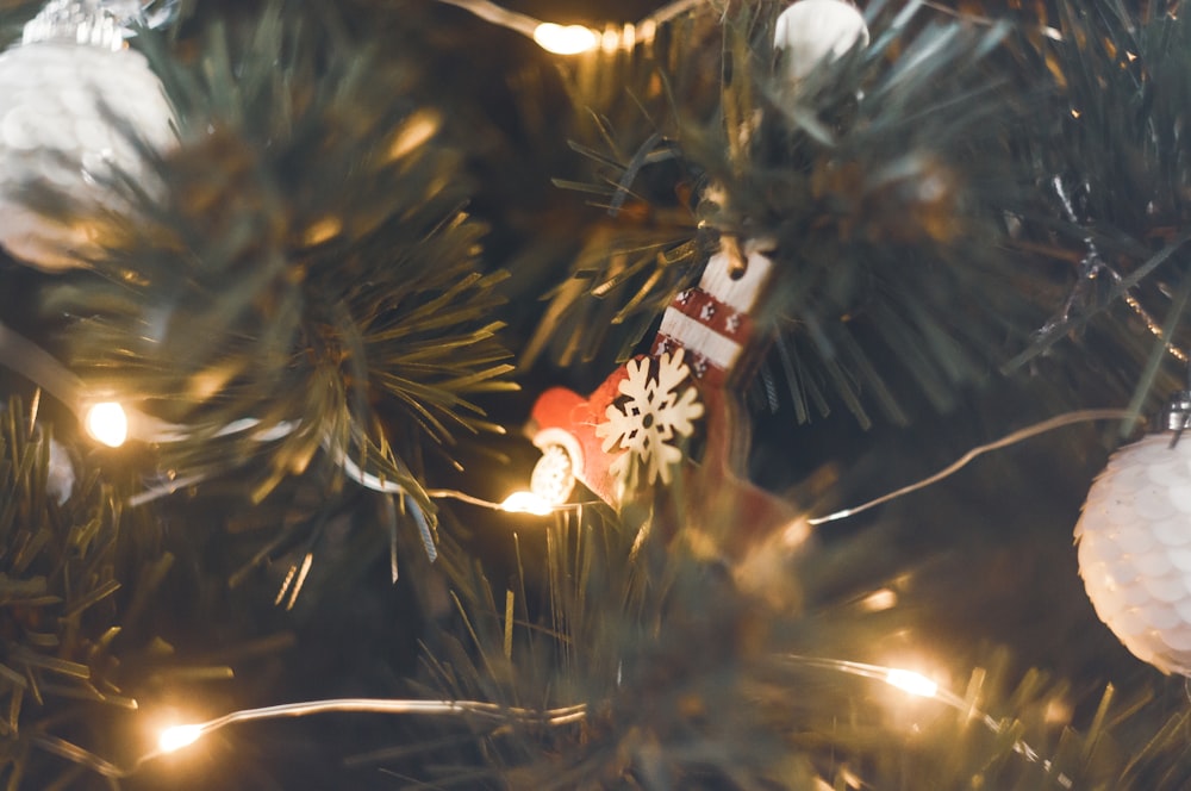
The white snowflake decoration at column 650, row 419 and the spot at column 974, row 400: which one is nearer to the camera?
the white snowflake decoration at column 650, row 419

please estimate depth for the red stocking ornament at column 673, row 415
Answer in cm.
about 34.4 cm

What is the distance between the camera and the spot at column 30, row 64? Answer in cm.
about 36.7 cm

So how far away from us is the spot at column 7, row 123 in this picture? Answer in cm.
about 35.6 cm

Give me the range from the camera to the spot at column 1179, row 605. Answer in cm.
about 35.2 cm

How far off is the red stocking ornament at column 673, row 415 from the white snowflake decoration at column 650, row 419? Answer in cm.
about 0.8 cm

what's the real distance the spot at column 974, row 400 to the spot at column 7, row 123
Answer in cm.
about 26.4 cm

